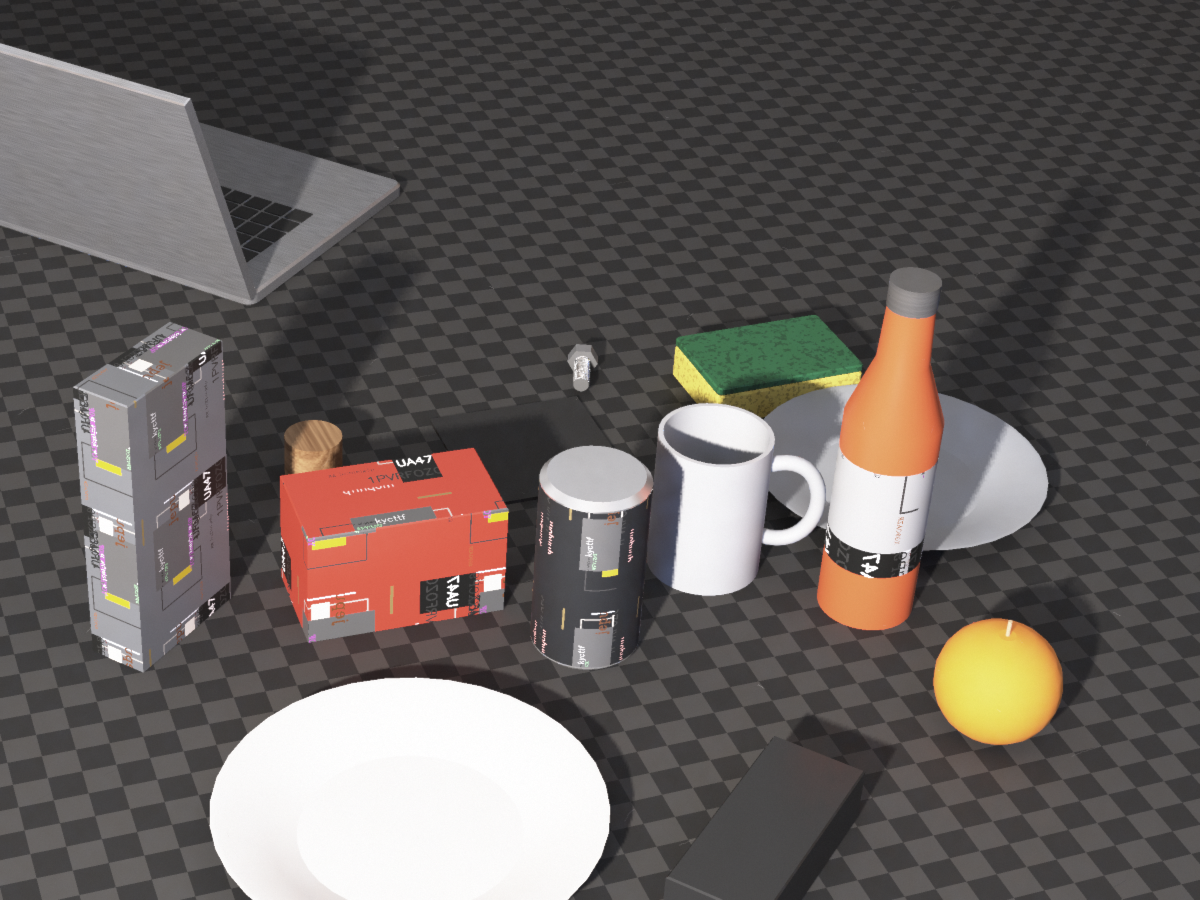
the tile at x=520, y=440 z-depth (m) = 1.55
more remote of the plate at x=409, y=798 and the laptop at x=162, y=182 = laptop
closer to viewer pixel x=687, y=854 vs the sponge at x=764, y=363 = pixel x=687, y=854
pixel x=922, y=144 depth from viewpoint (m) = 1.99
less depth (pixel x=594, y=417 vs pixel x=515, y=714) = pixel x=515, y=714
